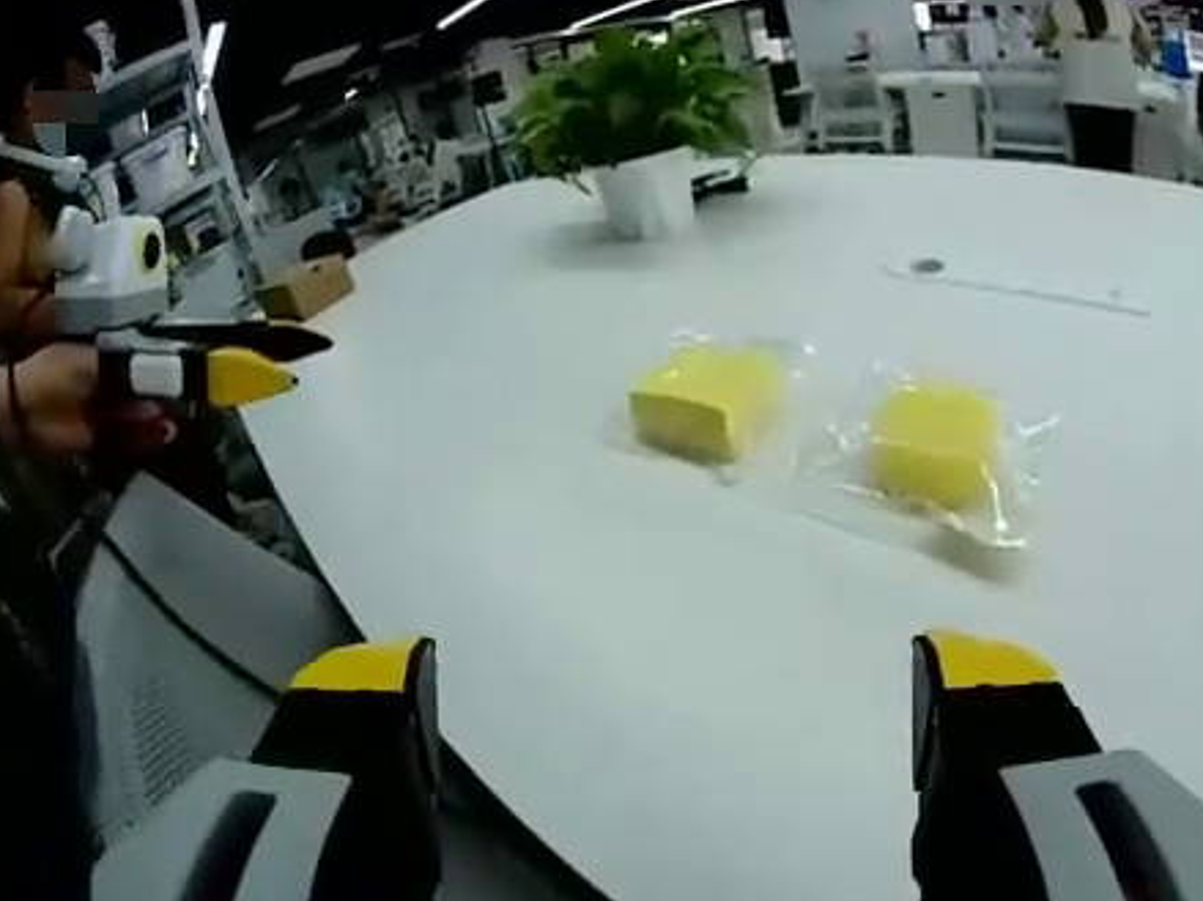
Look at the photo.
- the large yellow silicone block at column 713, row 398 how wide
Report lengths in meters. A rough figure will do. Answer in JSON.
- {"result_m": 0.11}
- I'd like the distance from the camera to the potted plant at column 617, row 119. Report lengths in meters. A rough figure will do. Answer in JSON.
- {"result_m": 0.74}
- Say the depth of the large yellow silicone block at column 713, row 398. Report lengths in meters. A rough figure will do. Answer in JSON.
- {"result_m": 0.38}
